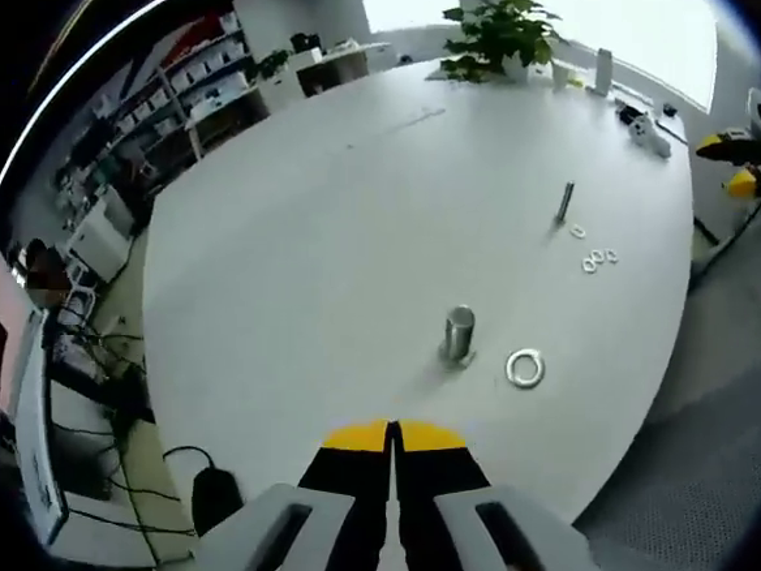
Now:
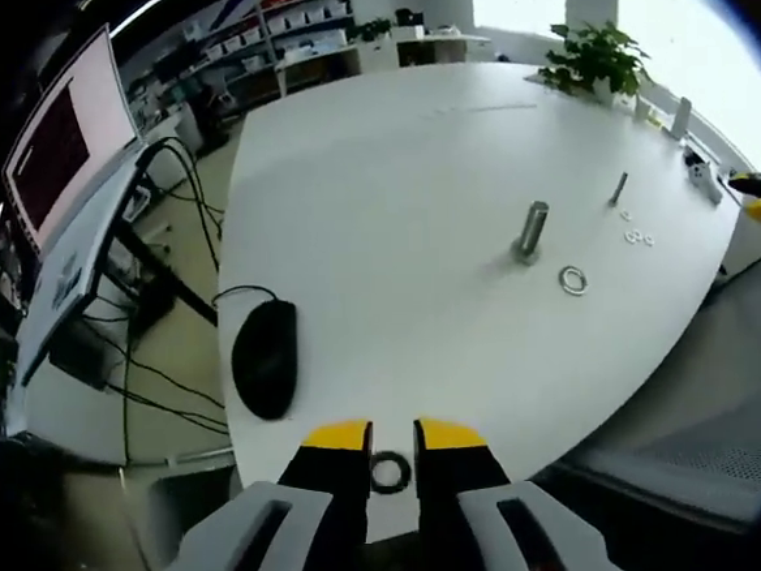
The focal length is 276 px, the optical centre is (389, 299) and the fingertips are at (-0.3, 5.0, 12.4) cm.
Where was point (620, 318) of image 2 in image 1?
[591, 392]
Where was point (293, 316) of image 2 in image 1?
[232, 482]
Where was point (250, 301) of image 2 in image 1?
[193, 465]
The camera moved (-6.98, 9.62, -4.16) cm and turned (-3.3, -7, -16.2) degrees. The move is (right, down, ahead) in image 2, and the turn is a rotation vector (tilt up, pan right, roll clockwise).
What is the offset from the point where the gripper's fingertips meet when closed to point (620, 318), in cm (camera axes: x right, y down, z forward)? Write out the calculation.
Match in image 1: (591, 392)
Lens distortion: too large to triangulate
Estimated depth ≈ 20.8 cm
Right of the camera ≈ 23.7 cm
Down from the camera ≈ 2.0 cm
From the fingertips = (right, down, depth) - fingertips = (23.7, 2.0, 20.8) - (-0.3, 5.0, 12.4) = (24.0, -3.0, 8.4) cm
Between the fingers? no
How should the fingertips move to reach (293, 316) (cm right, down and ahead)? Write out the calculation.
Match in image 1: (232, 482)
Lens distortion: too large to triangulate
Estimated depth ≈ 24.8 cm
Right of the camera ≈ -9.0 cm
Down from the camera ≈ 1.6 cm
From the fingertips = (right, down, depth) - fingertips = (-9.0, 1.6, 24.8) - (-0.3, 5.0, 12.4) = (-8.7, -3.4, 12.4) cm
Between the fingers? no
